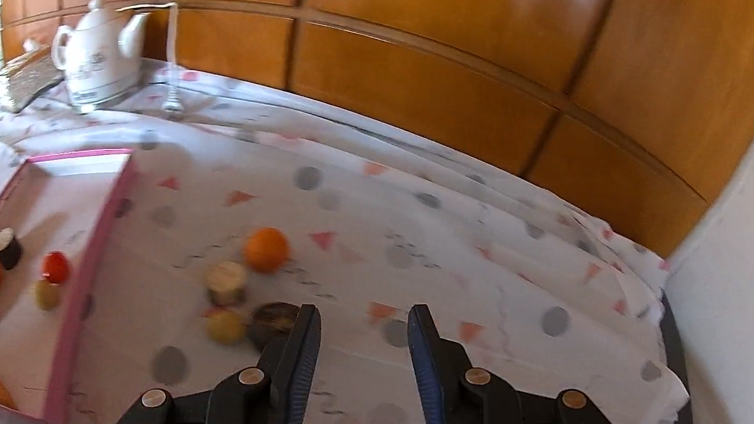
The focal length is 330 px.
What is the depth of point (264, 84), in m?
0.47
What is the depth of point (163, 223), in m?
0.28
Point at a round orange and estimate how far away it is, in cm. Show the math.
Location: (267, 249)
Opposite edges: (251, 235), (281, 265)
Span in pixels = √((281 − 251)² + (265 − 235)²) = 42 px
Physical span ≈ 3.6 cm
Distance = focal length × physical span ÷ span in pixels = 330 × 3.6 ÷ 42 = 28.3 cm
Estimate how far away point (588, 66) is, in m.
0.32
